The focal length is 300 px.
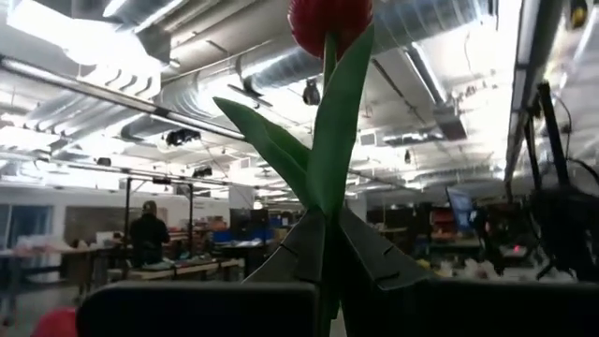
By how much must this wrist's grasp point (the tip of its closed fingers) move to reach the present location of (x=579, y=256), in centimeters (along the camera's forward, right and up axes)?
(41.8, 47.9, -13.2)

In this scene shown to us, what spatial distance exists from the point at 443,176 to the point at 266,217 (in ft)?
10.113

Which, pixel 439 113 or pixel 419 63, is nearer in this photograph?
pixel 419 63

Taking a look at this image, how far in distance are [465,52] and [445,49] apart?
23.0cm

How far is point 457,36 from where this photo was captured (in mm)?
2974

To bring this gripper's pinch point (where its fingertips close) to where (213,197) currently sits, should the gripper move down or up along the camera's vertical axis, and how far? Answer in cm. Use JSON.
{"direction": "down", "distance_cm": 44.3}

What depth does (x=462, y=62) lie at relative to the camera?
3.335 metres

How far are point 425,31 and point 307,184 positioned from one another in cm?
283.0

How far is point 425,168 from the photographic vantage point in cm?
518.2

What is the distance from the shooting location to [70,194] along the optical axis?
477.4 cm

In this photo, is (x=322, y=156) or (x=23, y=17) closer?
(x=322, y=156)

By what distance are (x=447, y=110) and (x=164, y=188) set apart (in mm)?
4573

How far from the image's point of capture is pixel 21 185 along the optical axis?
15.077 feet

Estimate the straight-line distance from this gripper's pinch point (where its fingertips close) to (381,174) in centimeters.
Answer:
549.5

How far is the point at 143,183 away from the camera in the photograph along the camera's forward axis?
5.086 metres

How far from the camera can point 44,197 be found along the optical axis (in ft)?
15.184

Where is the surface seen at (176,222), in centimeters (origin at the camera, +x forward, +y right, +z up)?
(485.7, -201.2, -82.1)

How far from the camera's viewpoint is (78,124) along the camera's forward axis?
12.959 ft

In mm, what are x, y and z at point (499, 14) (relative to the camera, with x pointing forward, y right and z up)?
(2367, 1561, 1237)

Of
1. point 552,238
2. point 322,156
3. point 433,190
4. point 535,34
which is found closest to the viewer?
point 322,156

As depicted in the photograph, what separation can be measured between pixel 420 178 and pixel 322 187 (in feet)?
17.986

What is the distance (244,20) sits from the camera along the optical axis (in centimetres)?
290.7

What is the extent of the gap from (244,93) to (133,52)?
1.203 meters

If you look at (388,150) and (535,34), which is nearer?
(535,34)

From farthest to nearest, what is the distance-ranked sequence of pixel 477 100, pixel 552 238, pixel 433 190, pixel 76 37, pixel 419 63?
pixel 433 190
pixel 477 100
pixel 419 63
pixel 76 37
pixel 552 238

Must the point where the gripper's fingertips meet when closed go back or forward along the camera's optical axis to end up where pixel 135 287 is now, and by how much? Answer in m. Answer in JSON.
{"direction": "back", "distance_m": 0.075}

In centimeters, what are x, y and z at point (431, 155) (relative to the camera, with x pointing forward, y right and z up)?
(510.5, 220.0, 25.9)
